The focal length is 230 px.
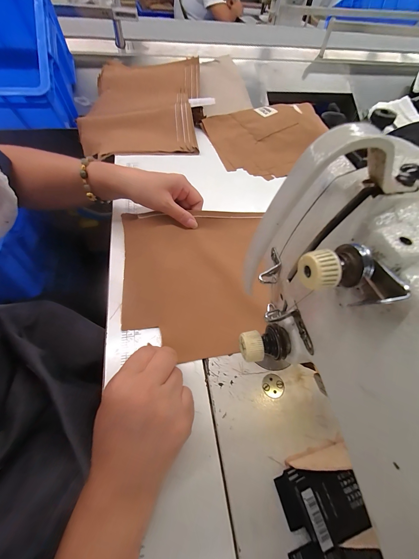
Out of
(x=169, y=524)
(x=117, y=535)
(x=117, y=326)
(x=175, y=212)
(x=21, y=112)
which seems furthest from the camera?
(x=21, y=112)

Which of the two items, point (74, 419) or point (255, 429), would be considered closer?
point (255, 429)

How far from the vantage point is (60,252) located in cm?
82.5

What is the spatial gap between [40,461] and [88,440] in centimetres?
8.9

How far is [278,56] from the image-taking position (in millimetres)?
837

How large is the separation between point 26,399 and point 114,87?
80.4 cm

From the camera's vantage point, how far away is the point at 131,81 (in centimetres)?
67.5

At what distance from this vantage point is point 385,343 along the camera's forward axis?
8.5 cm

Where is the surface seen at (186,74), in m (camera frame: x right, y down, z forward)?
(-0.070, -0.620, 0.691)

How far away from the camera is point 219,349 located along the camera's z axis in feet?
0.914

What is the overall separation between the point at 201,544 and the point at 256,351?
0.591 feet

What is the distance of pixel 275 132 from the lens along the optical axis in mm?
536

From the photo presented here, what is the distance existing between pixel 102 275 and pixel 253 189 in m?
0.647

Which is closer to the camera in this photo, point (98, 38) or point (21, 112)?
point (21, 112)

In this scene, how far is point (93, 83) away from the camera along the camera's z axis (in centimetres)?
69.2

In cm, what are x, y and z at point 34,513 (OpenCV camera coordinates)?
(-22.8, 30.5, 29.8)

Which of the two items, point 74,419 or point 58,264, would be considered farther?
point 58,264

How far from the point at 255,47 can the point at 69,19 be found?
59.4cm

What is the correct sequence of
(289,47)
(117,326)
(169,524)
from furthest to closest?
(289,47) > (117,326) > (169,524)

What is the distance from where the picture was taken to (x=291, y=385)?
26.2 centimetres

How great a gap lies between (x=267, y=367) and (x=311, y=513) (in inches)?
4.79

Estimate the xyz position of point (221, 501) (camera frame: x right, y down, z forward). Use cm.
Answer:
(1.1, 19.8, 20.4)

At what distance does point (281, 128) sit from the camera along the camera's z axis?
0.537m
